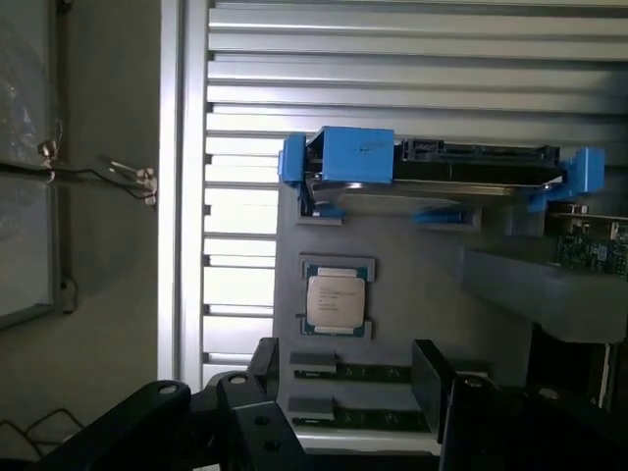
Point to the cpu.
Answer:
(336,299)

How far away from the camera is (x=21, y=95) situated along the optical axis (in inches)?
37.57

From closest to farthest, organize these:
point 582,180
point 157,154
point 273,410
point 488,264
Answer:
point 273,410 < point 582,180 < point 488,264 < point 157,154

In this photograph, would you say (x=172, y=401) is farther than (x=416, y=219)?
No

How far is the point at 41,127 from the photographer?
3.223 feet

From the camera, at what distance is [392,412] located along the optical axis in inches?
11.75

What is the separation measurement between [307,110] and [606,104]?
0.230m

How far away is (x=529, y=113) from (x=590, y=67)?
0.057 metres

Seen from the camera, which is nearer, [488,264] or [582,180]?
[582,180]

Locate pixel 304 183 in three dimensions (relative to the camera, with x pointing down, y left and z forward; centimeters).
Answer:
(-2.4, 0.4, 16.5)

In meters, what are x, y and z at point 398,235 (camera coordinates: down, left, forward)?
(-0.004, -0.065, 0.295)

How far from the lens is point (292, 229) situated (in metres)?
0.297

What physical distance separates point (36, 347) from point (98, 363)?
0.651 ft

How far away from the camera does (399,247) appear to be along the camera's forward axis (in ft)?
0.970

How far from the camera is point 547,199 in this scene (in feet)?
0.538

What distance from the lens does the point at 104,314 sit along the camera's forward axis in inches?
44.89

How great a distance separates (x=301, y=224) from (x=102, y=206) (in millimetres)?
1029

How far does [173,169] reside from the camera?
0.303 m
